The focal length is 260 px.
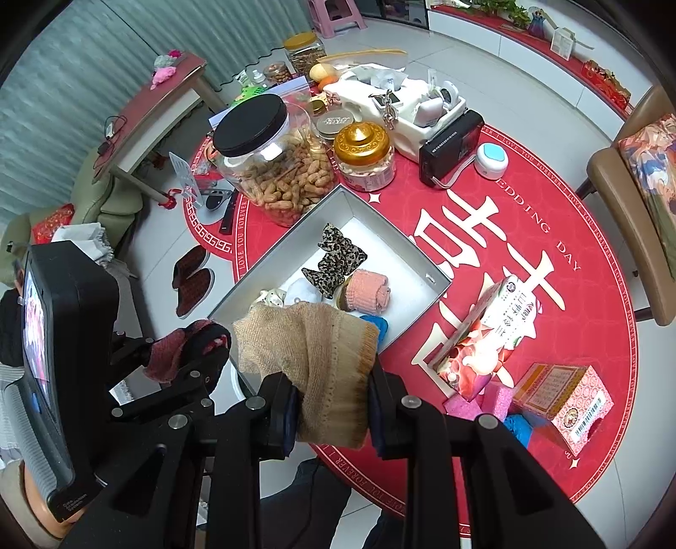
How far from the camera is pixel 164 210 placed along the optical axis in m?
1.306

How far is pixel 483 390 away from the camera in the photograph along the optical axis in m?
0.317

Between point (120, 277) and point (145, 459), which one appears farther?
point (120, 277)

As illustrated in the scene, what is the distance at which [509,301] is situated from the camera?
258mm

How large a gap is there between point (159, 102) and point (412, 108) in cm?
107.2

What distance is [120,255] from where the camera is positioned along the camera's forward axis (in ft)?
4.457

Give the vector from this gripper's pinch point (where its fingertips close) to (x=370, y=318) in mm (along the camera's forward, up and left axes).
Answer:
(237, -6, -55)

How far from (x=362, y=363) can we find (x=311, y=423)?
32mm

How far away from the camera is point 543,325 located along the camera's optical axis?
31.2 cm

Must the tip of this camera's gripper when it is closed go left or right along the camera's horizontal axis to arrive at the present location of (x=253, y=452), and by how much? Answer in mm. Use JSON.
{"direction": "left", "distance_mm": 23}

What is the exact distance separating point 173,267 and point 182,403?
4.184 ft

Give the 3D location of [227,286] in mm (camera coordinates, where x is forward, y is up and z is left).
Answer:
(1023, 7, 434)

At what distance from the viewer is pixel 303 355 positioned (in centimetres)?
10.2

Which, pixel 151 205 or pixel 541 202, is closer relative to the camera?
pixel 541 202

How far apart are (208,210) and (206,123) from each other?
1380 millimetres

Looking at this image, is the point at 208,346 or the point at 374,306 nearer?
the point at 208,346

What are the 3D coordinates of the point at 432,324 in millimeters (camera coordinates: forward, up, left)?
(369, -54, -153)

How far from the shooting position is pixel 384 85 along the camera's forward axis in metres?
0.358

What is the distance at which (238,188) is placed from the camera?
369 millimetres

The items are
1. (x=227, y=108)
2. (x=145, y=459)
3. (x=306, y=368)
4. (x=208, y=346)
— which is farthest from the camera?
(x=227, y=108)

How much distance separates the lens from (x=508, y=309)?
25.7 cm

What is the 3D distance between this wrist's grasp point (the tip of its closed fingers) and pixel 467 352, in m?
0.207

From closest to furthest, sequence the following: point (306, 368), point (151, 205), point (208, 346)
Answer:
point (306, 368), point (208, 346), point (151, 205)

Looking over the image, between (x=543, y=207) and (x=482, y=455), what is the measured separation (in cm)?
49.8

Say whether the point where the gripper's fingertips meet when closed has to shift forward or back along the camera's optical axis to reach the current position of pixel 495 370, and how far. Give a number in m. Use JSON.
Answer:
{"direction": "forward", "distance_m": 0.119}

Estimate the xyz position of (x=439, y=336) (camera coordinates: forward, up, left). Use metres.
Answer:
(0.362, -0.072, -0.162)

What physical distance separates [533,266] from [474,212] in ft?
0.454
